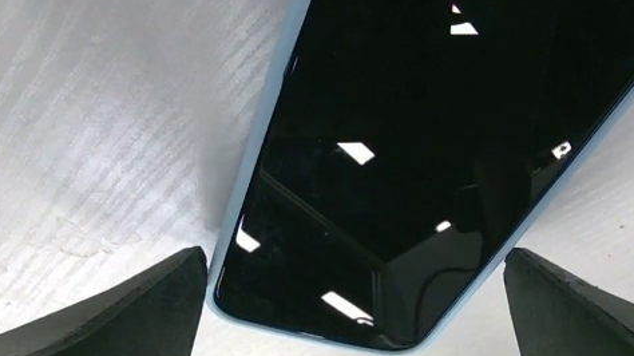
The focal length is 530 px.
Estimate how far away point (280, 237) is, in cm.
15.2
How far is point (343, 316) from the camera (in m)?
0.17
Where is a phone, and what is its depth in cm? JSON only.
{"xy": [492, 8], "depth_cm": 10.7}
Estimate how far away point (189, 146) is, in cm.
13.3
